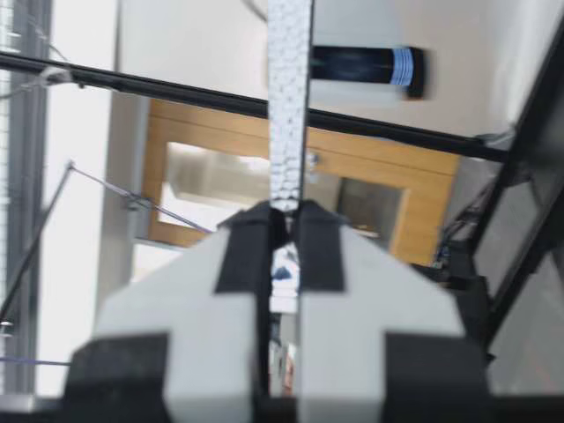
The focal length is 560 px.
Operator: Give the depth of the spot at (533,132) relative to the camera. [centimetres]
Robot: 71.6 cm
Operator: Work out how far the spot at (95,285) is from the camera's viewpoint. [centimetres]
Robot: 367.7 cm
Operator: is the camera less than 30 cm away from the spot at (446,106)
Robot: No
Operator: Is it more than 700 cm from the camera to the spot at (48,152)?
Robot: No
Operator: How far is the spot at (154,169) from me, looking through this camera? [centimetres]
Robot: 403.4 cm
